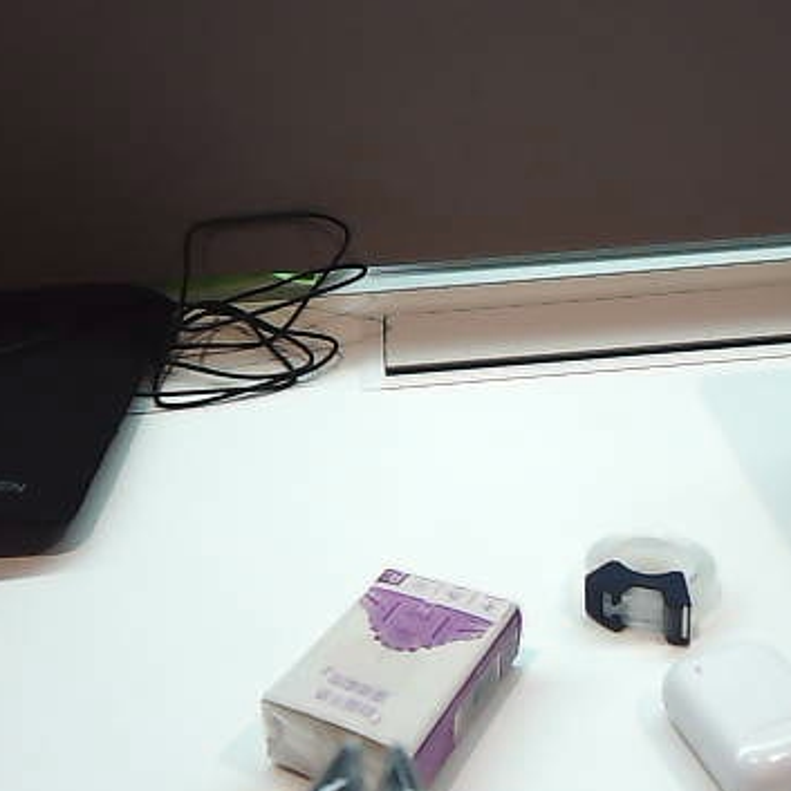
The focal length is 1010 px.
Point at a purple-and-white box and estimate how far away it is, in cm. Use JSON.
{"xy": [393, 671], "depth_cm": 31.3}
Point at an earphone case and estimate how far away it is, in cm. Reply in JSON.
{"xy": [760, 722], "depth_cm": 29.7}
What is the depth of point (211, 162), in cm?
63.8
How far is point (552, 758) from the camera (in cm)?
31.6
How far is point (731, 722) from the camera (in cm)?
29.8
